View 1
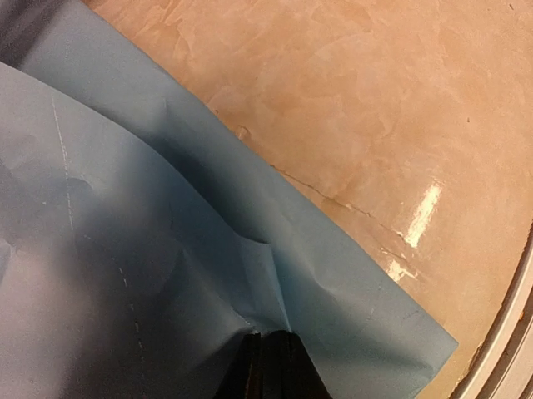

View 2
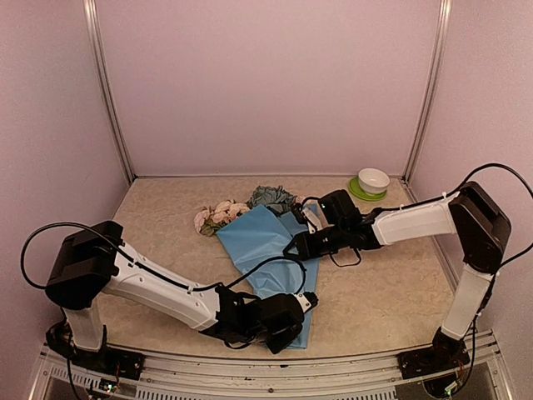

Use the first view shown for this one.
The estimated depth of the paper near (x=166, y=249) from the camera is 10.8 cm.
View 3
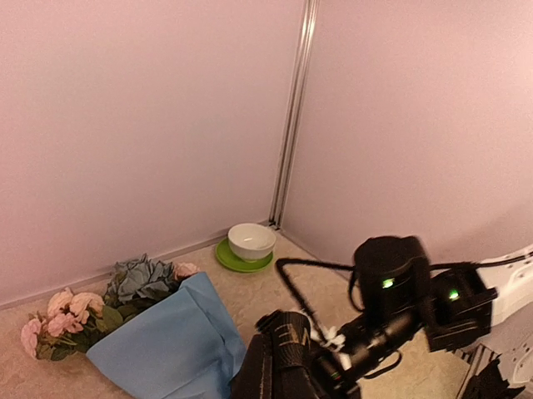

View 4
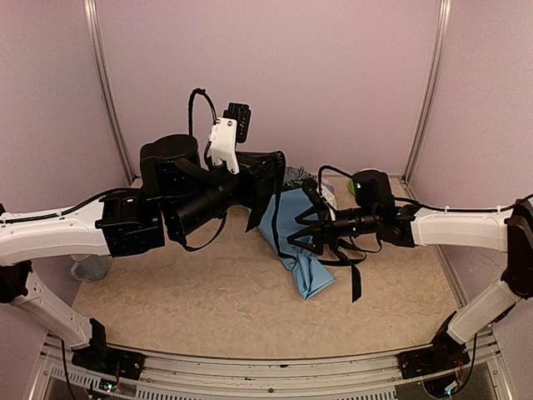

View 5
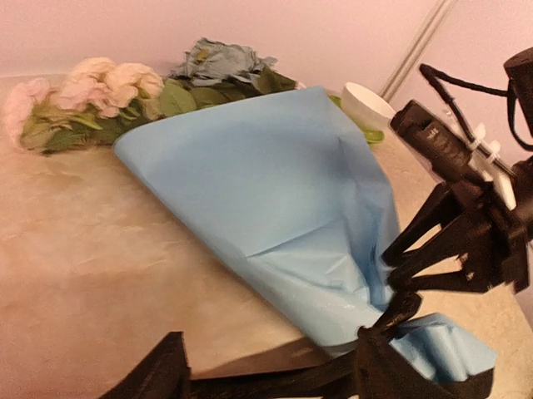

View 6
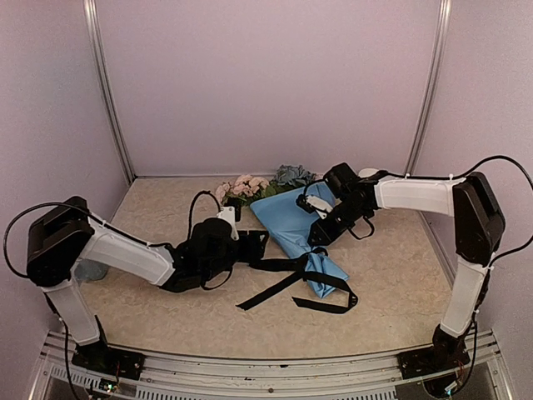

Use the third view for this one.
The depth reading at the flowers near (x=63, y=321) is 40.6 cm.
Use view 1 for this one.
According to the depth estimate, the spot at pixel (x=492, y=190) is 10.2 cm from the camera.
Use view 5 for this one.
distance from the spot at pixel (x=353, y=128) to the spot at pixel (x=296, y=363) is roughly 24.9 cm
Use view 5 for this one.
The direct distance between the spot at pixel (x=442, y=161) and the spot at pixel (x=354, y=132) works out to 17.3 cm.
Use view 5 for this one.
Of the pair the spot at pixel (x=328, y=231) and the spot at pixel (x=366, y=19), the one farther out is the spot at pixel (x=366, y=19).
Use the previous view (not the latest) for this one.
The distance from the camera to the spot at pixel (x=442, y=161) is 15.0 cm.
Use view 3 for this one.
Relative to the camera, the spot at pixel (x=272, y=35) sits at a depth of 67.6 cm.
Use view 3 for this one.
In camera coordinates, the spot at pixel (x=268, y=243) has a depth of 74.6 cm.
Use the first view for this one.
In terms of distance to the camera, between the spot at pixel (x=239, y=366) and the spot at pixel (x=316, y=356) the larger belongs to the spot at pixel (x=316, y=356).
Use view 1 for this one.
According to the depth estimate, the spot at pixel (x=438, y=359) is 9.1 cm from the camera.
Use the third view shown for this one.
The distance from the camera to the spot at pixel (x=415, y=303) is 24.3 cm.
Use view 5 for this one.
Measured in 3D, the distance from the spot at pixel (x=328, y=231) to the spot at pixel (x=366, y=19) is 50.3 cm.
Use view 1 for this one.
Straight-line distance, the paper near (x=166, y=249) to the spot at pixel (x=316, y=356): 6.9 cm.
